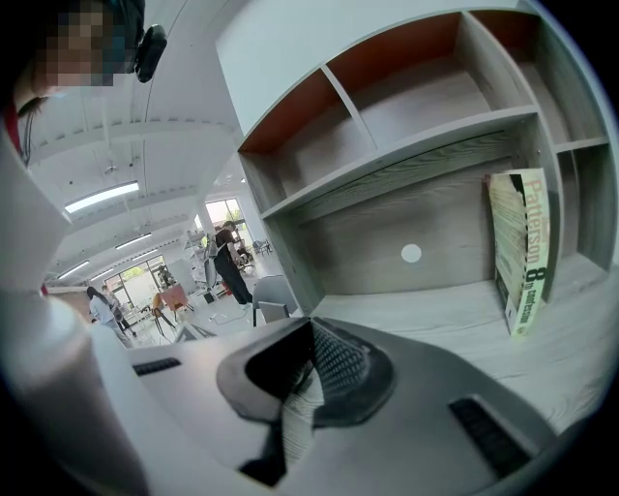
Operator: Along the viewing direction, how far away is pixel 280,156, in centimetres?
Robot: It's roughly 41.8 cm from the lens.
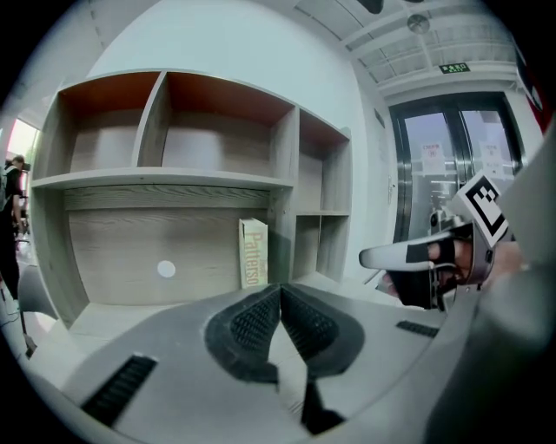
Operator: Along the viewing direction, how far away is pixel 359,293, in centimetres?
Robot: It's roughly 37.6 cm from the lens.
